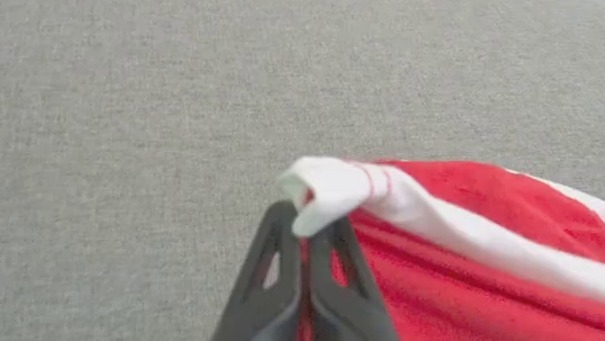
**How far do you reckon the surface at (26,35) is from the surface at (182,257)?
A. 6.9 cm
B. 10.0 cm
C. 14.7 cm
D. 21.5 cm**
C

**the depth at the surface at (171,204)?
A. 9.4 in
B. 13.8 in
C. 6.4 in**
A

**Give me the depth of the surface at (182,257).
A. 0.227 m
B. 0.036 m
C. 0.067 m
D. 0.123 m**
A

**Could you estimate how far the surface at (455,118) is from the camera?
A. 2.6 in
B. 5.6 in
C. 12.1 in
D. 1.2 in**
C

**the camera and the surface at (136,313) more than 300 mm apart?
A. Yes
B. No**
B

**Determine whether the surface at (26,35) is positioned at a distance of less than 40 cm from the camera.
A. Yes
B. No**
A

